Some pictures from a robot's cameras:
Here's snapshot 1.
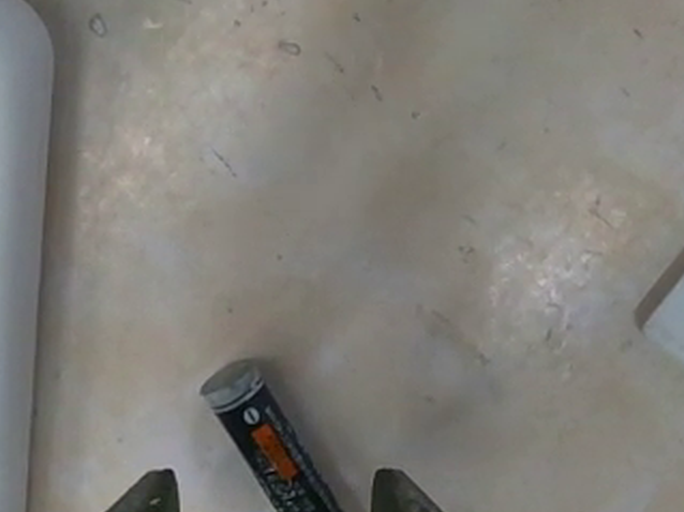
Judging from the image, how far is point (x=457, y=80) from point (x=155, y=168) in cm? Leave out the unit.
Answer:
4.8
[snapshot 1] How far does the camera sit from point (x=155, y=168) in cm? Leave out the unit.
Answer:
14.6
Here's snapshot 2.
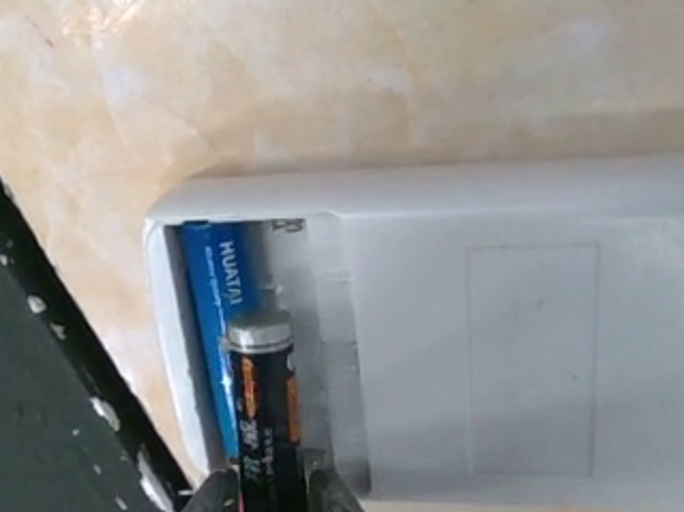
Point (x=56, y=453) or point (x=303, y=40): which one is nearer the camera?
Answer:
point (x=303, y=40)
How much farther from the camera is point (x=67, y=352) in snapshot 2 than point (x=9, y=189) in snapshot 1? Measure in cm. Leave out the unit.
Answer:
3.6
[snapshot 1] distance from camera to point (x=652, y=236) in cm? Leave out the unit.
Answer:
14.7
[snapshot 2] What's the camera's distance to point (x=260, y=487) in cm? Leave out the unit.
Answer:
13.7
